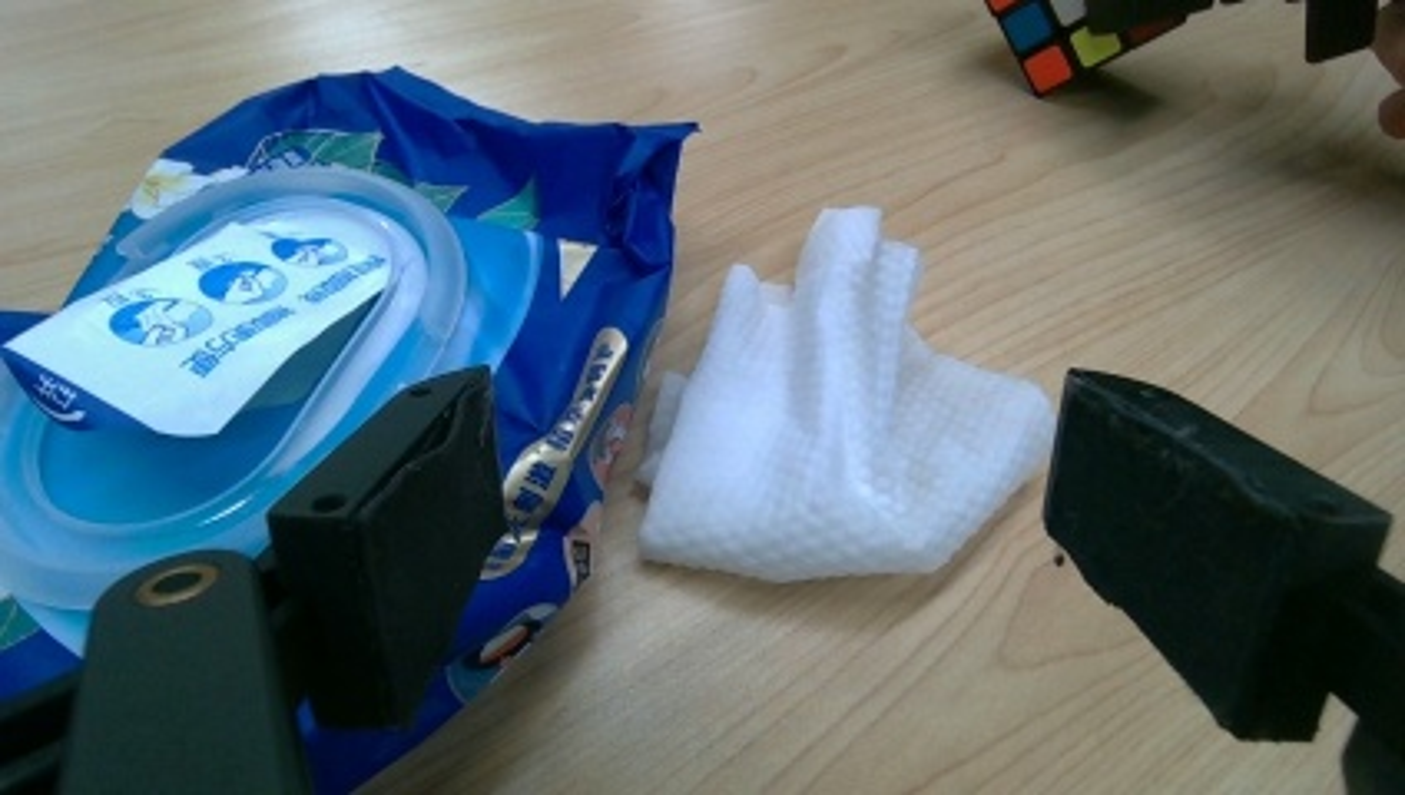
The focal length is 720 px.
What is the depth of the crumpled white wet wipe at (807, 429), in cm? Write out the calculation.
Physical span: about 7.9 cm
Opposite edges: (710, 332), (942, 564)
Apparent span = sqrt((942 - 710)^2 + (564 - 332)^2) = 328 px
Distance = focal length * physical span / apparent span = 720 * 7.9 / 328 = 17.3 cm
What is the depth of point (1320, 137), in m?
0.296
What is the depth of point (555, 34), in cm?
30.2
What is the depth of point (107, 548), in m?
0.117
